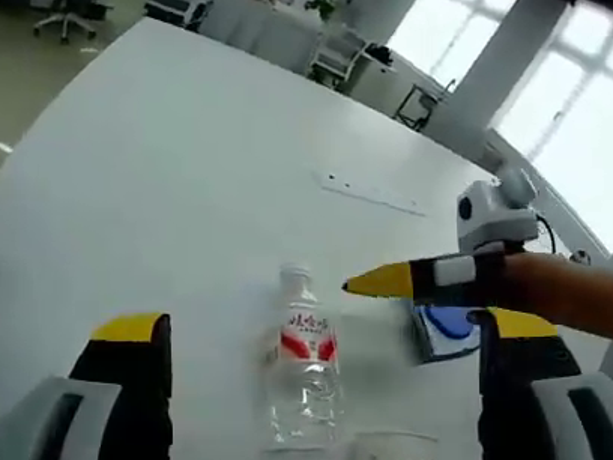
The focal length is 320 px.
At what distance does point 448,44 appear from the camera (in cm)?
306.7

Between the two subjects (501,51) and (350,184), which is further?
(501,51)

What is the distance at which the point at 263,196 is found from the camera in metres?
0.428

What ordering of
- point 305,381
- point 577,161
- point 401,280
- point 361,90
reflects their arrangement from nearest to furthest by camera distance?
point 305,381, point 401,280, point 577,161, point 361,90

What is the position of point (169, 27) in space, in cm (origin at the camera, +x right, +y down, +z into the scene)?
(-41.8, -56.6, 72.1)

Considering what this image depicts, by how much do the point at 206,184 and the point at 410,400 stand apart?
352 millimetres

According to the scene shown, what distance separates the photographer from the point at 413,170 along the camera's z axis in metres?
0.851

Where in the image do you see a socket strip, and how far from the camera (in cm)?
(370, 193), 60.2 cm

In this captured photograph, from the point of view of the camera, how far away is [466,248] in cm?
28.5

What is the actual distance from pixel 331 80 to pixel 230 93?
9.771 ft

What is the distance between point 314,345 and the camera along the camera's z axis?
0.769 feet

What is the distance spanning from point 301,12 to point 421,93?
1626 mm

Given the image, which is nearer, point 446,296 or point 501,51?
point 446,296

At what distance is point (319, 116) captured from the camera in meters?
0.768

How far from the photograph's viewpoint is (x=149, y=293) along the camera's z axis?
24.9 cm

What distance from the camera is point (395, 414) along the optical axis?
0.279 m

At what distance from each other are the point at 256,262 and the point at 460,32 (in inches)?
155.99

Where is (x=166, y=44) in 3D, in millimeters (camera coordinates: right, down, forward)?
(-358, -438, 625)
